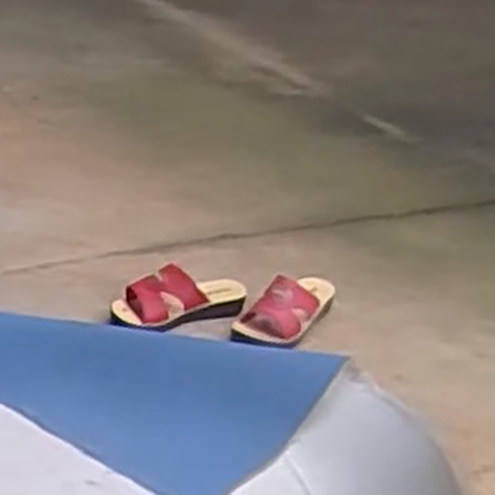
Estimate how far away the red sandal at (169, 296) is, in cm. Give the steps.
Endpoints: (109, 312), (243, 284)
Real size ≈ 21.2 cm
Apparent size = sqrt((243 - 109)^2 + (312 - 284)^2) = 137 px
Focal length ≈ 970 px
Distance from the camera = focal length * real size / apparent size = 970 * 21.2 / 137 = 150.1 cm
